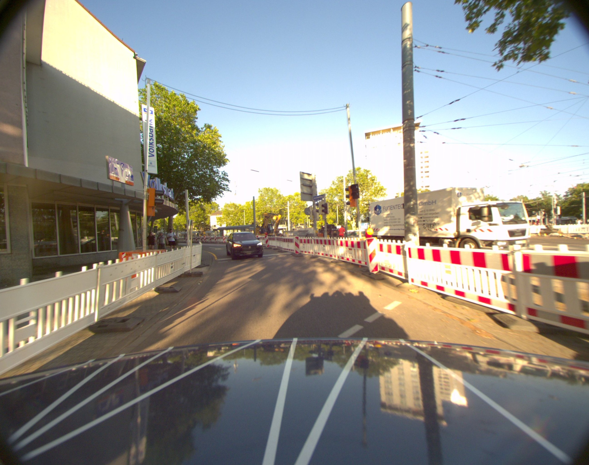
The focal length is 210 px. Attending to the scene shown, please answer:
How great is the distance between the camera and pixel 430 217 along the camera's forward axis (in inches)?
448

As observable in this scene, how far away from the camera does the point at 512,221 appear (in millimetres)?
9075

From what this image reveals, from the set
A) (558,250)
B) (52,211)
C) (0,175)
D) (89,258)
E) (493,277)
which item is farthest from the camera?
(558,250)

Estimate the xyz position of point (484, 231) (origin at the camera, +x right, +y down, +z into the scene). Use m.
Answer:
(8.67, -0.14, 9.49)

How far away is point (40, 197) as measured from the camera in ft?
25.3

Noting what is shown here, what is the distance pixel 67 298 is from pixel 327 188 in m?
57.6

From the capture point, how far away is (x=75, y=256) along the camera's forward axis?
9.97 metres

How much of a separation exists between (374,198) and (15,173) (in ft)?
181

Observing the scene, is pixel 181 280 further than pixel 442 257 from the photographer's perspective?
No

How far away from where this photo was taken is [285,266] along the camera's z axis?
388 inches

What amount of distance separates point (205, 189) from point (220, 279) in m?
23.4

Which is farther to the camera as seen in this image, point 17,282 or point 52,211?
point 52,211

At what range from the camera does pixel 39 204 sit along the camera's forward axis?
8946mm

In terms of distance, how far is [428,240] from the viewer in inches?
490

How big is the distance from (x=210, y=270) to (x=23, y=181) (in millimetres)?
6157

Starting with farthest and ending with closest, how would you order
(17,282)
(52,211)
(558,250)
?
(558,250)
(52,211)
(17,282)

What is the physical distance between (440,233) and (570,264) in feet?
14.1

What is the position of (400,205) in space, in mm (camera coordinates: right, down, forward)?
(6702, -1881, 13217)

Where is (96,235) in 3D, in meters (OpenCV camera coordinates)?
(-10.71, 0.01, 11.14)

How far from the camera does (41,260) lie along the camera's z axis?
8.97 meters

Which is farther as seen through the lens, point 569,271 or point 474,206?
point 474,206

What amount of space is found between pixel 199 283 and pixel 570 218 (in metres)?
93.9

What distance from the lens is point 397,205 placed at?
44.2ft
